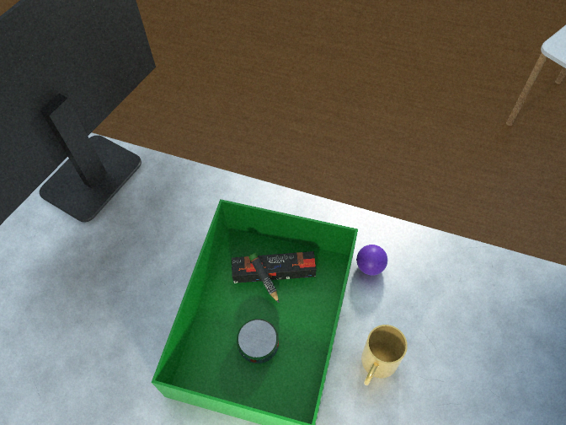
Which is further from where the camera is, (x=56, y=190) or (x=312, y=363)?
(x=56, y=190)

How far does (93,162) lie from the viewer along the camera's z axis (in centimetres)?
129.1

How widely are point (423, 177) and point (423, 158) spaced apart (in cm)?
10.6

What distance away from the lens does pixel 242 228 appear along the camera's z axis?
4.133 ft

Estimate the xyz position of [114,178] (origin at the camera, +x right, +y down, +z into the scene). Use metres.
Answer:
(-0.416, -0.084, 1.346)

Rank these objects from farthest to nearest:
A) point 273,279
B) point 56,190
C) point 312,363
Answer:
point 56,190
point 273,279
point 312,363

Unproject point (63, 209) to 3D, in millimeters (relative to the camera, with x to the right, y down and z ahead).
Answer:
(-525, -7, 1303)

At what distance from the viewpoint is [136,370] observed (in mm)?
1114

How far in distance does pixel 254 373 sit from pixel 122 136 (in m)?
1.78

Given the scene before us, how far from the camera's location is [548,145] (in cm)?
250.5

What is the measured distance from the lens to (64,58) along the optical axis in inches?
43.38

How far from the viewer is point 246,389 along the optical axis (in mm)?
1088

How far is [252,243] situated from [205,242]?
15.6cm

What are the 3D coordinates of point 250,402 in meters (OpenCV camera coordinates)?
(-0.063, 0.372, 1.074)

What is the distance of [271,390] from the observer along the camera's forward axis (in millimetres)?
1085

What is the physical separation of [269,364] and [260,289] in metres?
0.17

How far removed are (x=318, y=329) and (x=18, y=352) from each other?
629mm

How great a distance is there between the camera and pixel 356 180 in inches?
95.81

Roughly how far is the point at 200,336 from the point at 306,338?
0.721 ft

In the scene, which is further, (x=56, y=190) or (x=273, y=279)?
(x=56, y=190)

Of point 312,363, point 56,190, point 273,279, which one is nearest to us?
point 312,363

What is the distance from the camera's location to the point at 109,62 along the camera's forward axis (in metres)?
1.23
